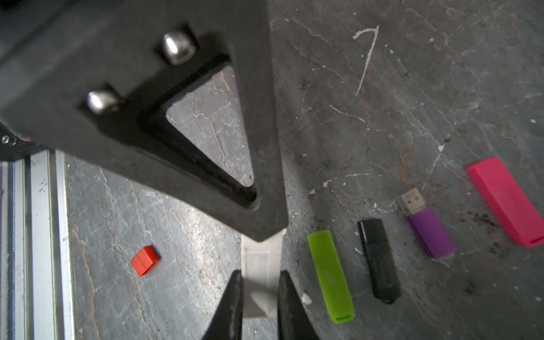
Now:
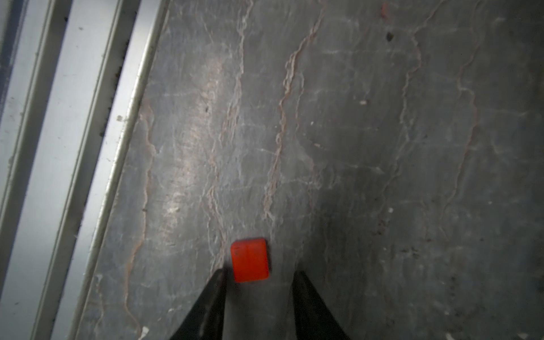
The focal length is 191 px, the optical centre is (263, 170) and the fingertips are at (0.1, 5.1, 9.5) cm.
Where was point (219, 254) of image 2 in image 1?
[133, 270]
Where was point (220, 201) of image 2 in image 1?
[121, 243]
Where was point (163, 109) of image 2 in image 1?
[81, 220]
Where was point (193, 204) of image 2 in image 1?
[110, 254]
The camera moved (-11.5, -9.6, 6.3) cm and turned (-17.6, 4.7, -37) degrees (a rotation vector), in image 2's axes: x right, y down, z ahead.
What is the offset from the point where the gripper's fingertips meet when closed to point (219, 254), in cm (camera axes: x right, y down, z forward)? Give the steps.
In image 1: (133, 270)
Lens distortion: small
Without the rotation = (133, 270) rotated by (17.6, -4.7, 37) degrees = (98, 110)
Shift in y = 110 - 254 = -144 px
Pixels from centre = 110 - 170 = -60 px
Depth = (focal length * move down - pixels from centre * move ahead) / shift = (191 * (-9.6) - (-60) * 6.3) / (-144) = (-1833.6 - (-378)) / (-144) = -1455.6 / (-144) = 10.1 cm
Right of the camera: about -2.3 cm
Down from the camera: about 4.1 cm
From the fingertips = (right, down, depth) - fingertips = (-2.3, 4.1, 10.1) - (0.1, 5.1, 9.5) = (-2.4, -1.0, 0.6) cm
If I closed now, would that point be between the fingertips? maybe
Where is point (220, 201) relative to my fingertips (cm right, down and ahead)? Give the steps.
In image 1: (121, 243)
Lens distortion: small
Without the rotation = (121, 243) rotated by (17.6, -4.7, 37) degrees = (97, 77)
Shift in y = 77 - 201 = -124 px
Pixels from centre = 77 - 170 = -93 px
Depth = (focal length * move down - pixels from centre * move ahead) / shift = (191 * (-9.6) - (-93) * 6.3) / (-124) = (-1833.6 - (-585.9)) / (-124) = -1247.7 / (-124) = 10.1 cm
Right of the camera = (x - centre x) * depth / focal length = (220 - 263) * 10.1 / 191 = -2.3 cm
Down from the camera = (y - centre y) * depth / focal length = (201 - 170) * 10.1 / 191 = 1.6 cm
From the fingertips = (right, down, depth) - fingertips = (-2.3, 1.6, 10.1) - (0.1, 5.1, 9.5) = (-2.4, -3.5, 0.6) cm
If I closed now, would that point be between the fingertips? no
